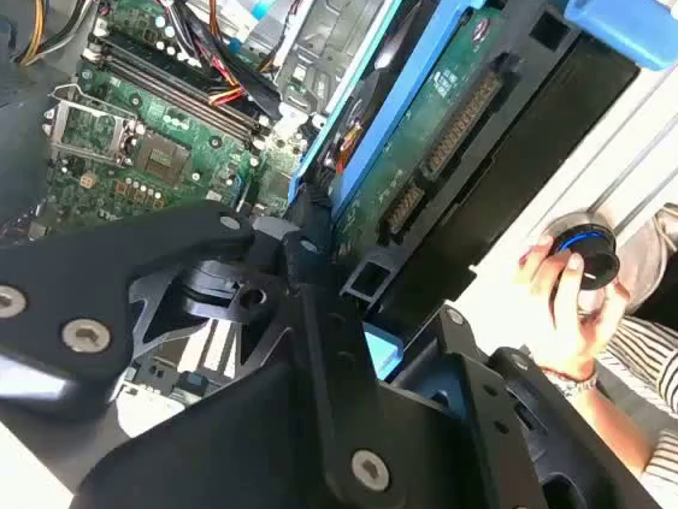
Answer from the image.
estimated depth of point [193, 319] - 10.3 centimeters
estimated depth of point [463, 416] - 8.5 centimeters
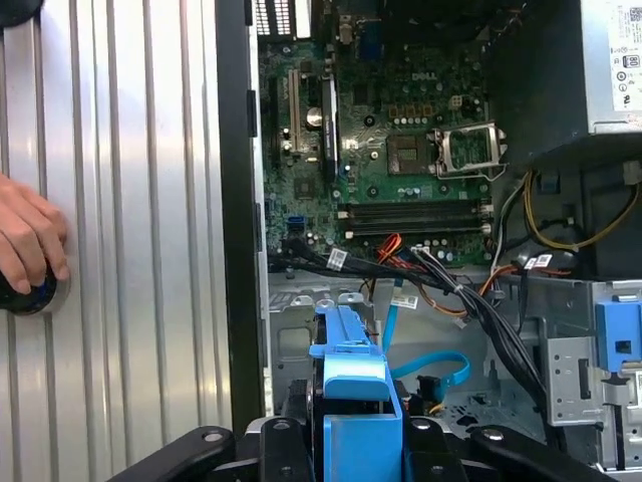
estimated depth of point [165, 215] - 43.1 centimeters
estimated depth of the blue carrier @ [352, 387] - 11.3 centimeters
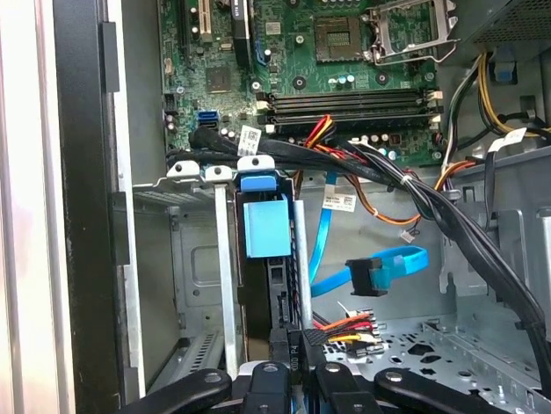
estimated depth of the black plug @ [367, 278] - 20.0 centimeters
estimated depth of the disk @ [266, 227] - 16.5 centimeters
